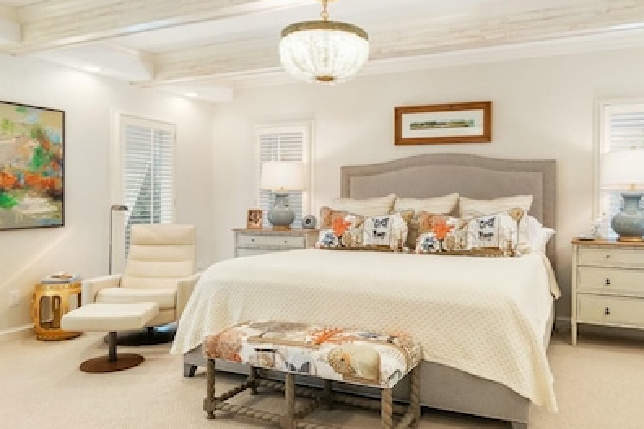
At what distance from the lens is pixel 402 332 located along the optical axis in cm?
264

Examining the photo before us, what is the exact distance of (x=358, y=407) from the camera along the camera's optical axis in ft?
9.40

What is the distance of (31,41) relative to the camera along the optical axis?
4108mm

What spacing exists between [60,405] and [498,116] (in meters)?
3.98

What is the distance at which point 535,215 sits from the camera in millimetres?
4293

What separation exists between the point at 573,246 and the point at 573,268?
7.4 inches

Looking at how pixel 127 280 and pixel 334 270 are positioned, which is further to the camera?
pixel 127 280

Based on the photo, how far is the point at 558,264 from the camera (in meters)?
4.32

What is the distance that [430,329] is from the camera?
2.59 m

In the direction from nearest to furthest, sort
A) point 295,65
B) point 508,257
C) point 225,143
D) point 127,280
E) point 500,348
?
point 500,348 → point 295,65 → point 508,257 → point 127,280 → point 225,143

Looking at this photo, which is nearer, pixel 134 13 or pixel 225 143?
pixel 134 13

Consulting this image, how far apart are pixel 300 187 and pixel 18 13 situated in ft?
9.05

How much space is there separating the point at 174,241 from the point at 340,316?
89.7 inches

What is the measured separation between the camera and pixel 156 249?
4638 mm

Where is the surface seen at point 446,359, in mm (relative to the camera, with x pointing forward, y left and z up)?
(2535, -639, -738)

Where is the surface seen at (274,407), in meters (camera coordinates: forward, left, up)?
(2.95, 0.26, -1.09)

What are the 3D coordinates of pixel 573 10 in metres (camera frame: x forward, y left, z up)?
(3.26, -1.74, 1.41)

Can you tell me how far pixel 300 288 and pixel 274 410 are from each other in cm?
68

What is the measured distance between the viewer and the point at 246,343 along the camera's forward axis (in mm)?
2628

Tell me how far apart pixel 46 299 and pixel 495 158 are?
4.05m

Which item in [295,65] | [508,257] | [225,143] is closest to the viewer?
[295,65]

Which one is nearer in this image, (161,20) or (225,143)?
(161,20)

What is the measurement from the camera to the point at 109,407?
301 cm
